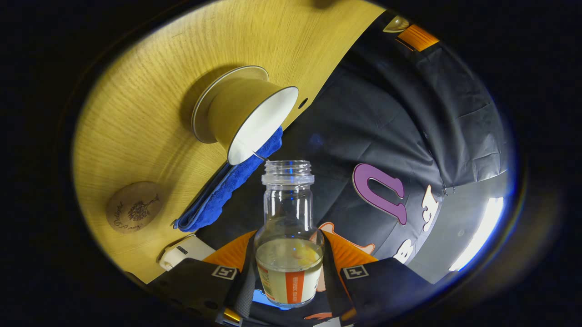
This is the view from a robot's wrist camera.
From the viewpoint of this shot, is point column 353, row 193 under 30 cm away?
no

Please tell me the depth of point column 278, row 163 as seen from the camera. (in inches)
Depth: 4.0 in.

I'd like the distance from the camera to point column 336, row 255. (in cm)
The depth is 8.4 cm.

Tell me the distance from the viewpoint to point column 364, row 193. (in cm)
About 55.0 cm from the camera.

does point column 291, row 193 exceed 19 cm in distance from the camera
no

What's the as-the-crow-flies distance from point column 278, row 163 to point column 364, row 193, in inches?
Best guess: 22.5 in.

